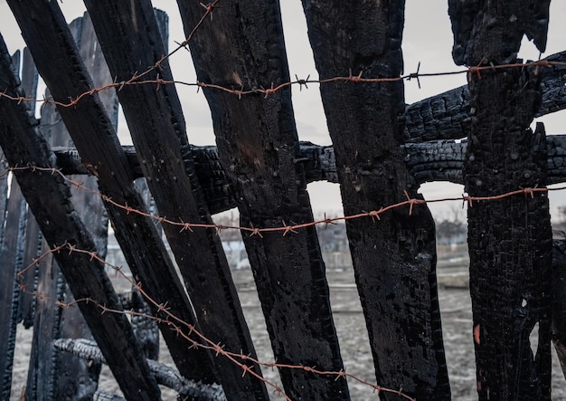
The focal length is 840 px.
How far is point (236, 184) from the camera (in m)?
1.429
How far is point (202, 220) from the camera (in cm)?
153.0
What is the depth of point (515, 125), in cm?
119.7
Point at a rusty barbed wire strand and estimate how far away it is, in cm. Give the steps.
Pixel: (289, 229)
Endpoints: (0, 175), (565, 188)
Span in pixels = √((565 - 0)² + (188 - 175)²) = 565 px
Physical span ≈ 91.1 cm
Distance = focal length · physical span / span in pixels = 840 · 91.1 / 565 = 135.4 cm
